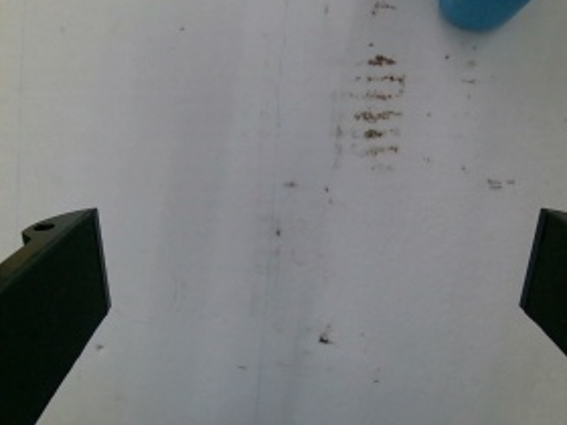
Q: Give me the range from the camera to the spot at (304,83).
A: 27.8 cm from the camera.
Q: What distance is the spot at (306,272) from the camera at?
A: I'd estimate 28.3 cm.
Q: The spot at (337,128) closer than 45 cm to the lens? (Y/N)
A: Y
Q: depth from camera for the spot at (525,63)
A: Its depth is about 26.6 cm.
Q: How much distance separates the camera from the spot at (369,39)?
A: Somewhere near 27.3 cm.
